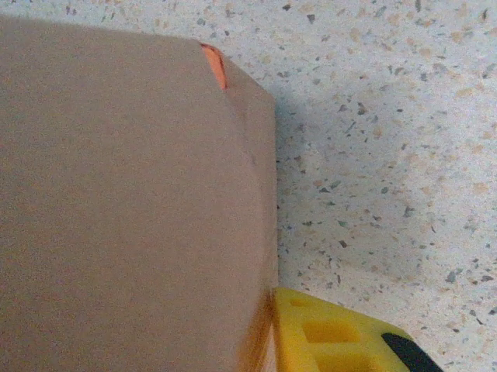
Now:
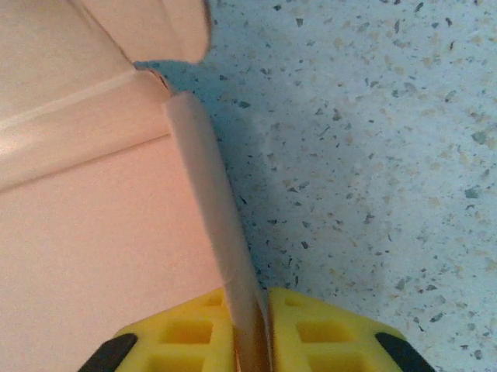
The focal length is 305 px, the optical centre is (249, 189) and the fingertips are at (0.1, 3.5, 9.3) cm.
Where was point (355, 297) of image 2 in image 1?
[402, 292]
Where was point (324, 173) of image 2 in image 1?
[355, 170]
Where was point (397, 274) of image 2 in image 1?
[445, 267]
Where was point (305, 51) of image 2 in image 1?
[321, 47]
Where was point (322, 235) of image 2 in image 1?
[360, 233]
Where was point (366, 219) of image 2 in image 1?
[406, 212]
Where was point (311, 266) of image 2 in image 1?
[352, 265]
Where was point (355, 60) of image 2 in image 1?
[375, 48]
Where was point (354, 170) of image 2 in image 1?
[386, 163]
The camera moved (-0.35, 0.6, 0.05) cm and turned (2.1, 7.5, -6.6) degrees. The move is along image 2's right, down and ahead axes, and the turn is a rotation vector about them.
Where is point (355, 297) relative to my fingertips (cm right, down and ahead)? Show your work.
Match in image 1: (402, 292)
Lens distortion: small
Without the rotation = (402, 292) rotated by (-2.1, -7.5, 6.6) degrees = (344, 313)
Disparity in y = 313 - 297 = 16 px
Pixels from centre = 313 - 189 = 124 px
Depth = (focal length * move down - pixels from centre * move ahead) / disparity = (305 * 0.6 - 124 * 0.05) / 16 = (183 - 6.2) / 16 = 176.8 / 16 = 11.1 cm
Right of the camera = (x - centre x) * depth / focal length = (355 - 249) * 11.1 / 305 = 3.9 cm
Down from the camera = (y - centre y) * depth / focal length = (297 - 189) * 11.1 / 305 = 3.9 cm
Offset = (right, down, depth) - fingertips = (3.9, 3.9, 11.1) - (0.1, 3.5, 9.3) = (3.8, 0.4, 1.8) cm
Between the fingers? maybe
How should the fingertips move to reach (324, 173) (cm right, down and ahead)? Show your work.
Match in image 1: (355, 170)
Lens distortion: small
Without the rotation = (355, 170) rotated by (-2.1, -7.5, 6.6) degrees = (313, 191)
Disparity in y = 191 - 173 = 18 px
Pixels from centre = 191 - 189 = 2 px
Depth = (focal length * move down - pixels from centre * move ahead) / disparity = (305 * 0.6 - 2 * 0.05) / 18 = (183 - 0.1) / 18 = 182.9 / 18 = 10.2 cm
Right of the camera = (x - centre x) * depth / focal length = (324 - 249) * 10.2 / 305 = 2.5 cm
Down from the camera = (y - centre y) * depth / focal length = (173 - 189) * 10.2 / 305 = -0.5 cm
Offset = (right, down, depth) - fingertips = (2.5, -0.5, 10.2) - (0.1, 3.5, 9.3) = (2.4, -4.0, 0.9) cm
Between the fingers? no
